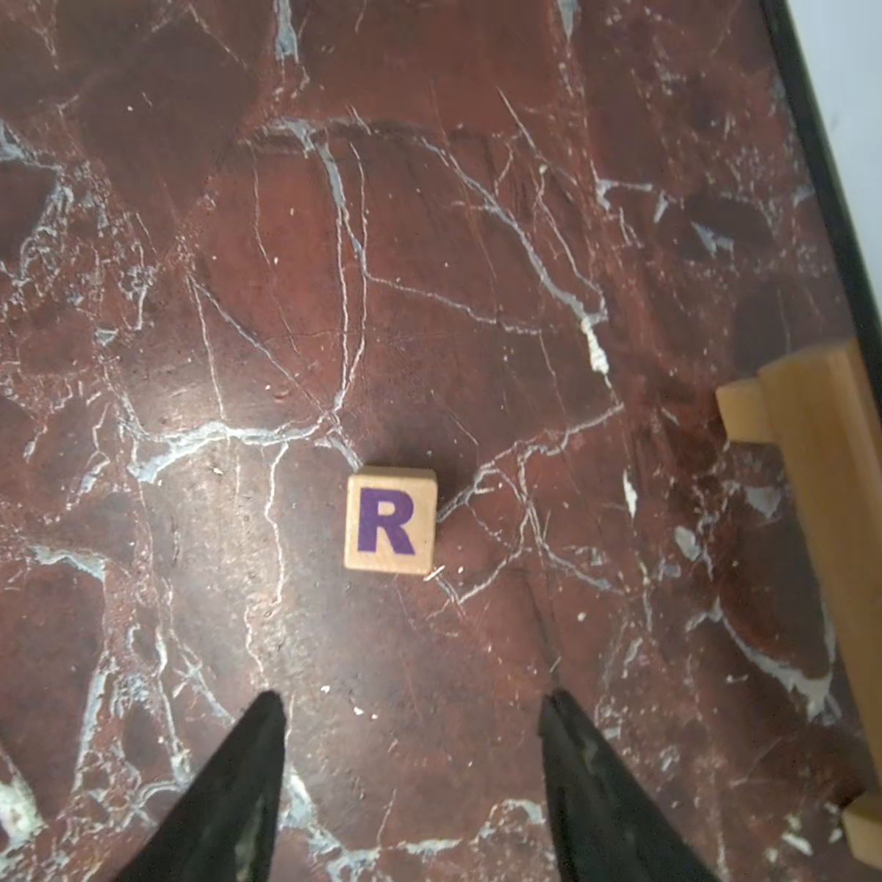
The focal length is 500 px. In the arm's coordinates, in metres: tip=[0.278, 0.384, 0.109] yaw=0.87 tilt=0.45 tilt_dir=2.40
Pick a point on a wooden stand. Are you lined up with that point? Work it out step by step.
Wooden stand: at (802, 409)
Where the gripper would land: (409, 570)
Offset right in the image ~ 0.106 m
Offset up in the image ~ 0.057 m
Image right, in the arm's axes = (cos(yaw), sin(yaw)) = (cos(0.87), sin(0.87)) = (0.645, 0.764)
Image up, in the arm's axes = (-sin(yaw), cos(yaw)) = (-0.764, 0.645)
Move = offset right * image right + offset up * image up = 0.106 * (0.645, 0.764) + 0.057 * (-0.764, 0.645) = (0.025, 0.118) m
New position = tip + move = (0.278, 0.384) + (0.025, 0.118) = (0.303, 0.502) m
Length of the move = sqrt(0.025**2 + 0.118**2) = 0.121 m
Lined up (within 0.02 m)? 0.121 >= 0.02, so no
